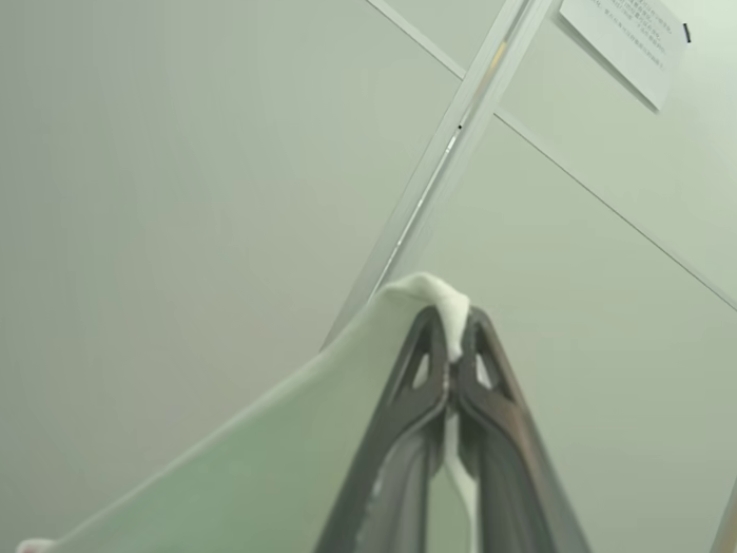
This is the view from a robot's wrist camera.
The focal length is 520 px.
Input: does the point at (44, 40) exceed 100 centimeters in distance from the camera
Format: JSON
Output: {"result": false}
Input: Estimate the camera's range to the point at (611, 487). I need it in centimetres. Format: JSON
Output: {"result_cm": 97.4}
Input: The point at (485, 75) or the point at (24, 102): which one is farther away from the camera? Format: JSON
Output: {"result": "point at (485, 75)"}
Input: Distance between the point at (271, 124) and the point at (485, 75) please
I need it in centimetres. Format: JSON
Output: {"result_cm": 36.1}
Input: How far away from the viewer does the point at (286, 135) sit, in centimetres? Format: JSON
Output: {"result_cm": 73.7}
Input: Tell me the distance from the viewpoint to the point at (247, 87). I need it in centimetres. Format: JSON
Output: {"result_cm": 71.8}
